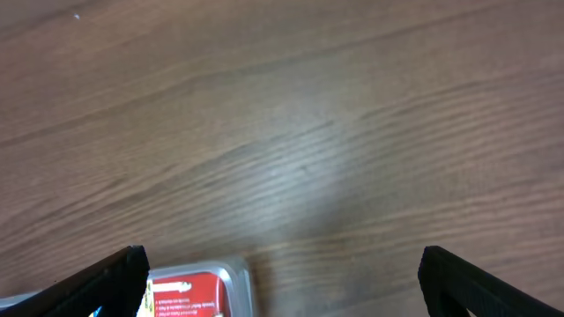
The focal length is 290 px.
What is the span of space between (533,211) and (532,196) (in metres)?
0.01

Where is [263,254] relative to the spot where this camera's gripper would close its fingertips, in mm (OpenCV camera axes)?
(-18, 74, 226)

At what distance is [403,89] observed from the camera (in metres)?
0.33

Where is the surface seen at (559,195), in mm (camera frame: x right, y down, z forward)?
(289, 39, 293)

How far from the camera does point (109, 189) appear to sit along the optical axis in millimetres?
352

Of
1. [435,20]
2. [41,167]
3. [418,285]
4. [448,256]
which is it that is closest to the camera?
[448,256]

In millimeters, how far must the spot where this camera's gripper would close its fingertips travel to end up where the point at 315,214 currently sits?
230

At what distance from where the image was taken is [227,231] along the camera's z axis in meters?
0.33

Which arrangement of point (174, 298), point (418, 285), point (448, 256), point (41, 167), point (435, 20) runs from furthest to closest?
point (41, 167) → point (435, 20) → point (418, 285) → point (174, 298) → point (448, 256)

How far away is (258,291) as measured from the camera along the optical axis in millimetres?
315

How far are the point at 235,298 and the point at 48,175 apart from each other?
301 millimetres

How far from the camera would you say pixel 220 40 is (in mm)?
363

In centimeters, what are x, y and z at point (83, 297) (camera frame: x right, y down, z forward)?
(-4.7, 3.3, 6.7)

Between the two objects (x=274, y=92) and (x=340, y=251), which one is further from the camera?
(x=274, y=92)

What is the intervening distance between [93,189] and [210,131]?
16.4 cm

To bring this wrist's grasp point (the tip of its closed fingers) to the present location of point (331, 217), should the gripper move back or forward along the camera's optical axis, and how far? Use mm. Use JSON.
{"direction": "forward", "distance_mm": 222}

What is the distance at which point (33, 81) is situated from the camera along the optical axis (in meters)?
0.39

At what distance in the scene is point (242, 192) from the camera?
0.33 meters

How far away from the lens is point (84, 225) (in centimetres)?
34.9

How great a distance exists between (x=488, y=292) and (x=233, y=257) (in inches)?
11.44

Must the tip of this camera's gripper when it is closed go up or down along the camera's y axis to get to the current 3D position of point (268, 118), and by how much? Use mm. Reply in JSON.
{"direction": "up", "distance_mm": 81}

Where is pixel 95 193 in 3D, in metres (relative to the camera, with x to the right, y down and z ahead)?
(-0.229, 0.045, 0.354)

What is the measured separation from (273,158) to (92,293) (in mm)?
269

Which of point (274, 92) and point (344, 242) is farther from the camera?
point (274, 92)

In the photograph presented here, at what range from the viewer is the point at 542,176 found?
298 millimetres

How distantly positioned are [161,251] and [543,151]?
436 millimetres

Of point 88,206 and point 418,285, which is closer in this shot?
point 418,285
